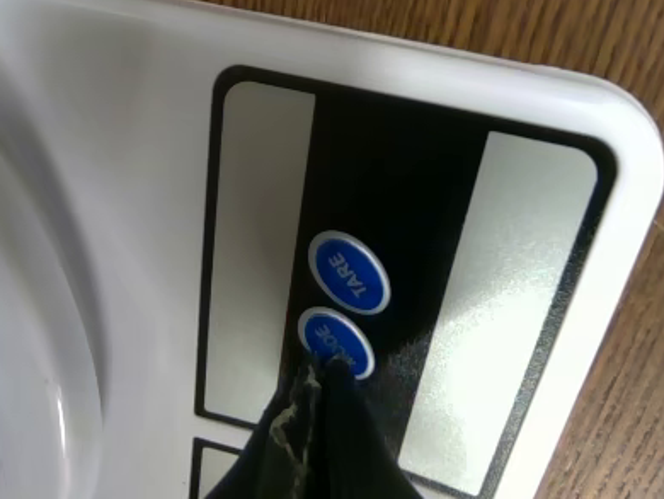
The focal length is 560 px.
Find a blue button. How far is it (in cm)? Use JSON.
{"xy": [332, 338], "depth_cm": 9.1}
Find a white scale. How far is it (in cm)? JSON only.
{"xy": [79, 155], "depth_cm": 9.3}
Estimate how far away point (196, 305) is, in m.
0.095
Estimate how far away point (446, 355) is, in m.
0.086
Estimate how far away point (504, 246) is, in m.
0.077
